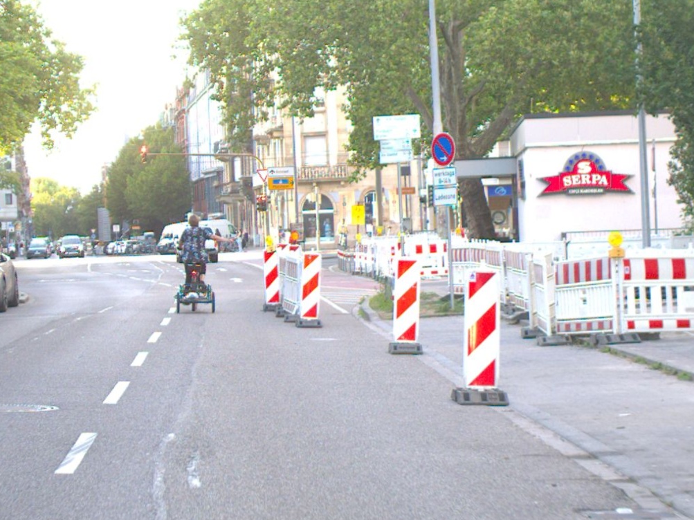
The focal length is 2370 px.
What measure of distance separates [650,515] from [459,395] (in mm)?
8803

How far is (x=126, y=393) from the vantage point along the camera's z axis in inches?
871

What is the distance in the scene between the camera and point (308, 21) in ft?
249

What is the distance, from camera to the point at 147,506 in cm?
1306

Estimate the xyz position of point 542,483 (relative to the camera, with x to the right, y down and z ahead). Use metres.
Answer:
(1.19, 1.35, 14.56)

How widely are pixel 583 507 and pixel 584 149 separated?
2180 inches

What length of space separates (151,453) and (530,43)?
5796cm

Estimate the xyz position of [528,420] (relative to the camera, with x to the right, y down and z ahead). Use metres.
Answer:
(1.46, 1.28, 19.15)

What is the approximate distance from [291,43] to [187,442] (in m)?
58.3

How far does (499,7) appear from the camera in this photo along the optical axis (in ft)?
248

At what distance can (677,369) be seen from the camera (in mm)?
24320

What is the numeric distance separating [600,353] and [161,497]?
48.2 ft

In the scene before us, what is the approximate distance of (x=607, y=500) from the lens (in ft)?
44.4

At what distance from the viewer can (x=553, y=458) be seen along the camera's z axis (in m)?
15.9

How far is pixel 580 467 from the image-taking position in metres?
15.3

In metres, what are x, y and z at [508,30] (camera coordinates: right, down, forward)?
(4.88, -6.90, 71.90)

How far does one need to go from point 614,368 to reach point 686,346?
2162 mm

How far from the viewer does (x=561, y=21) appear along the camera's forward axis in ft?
244
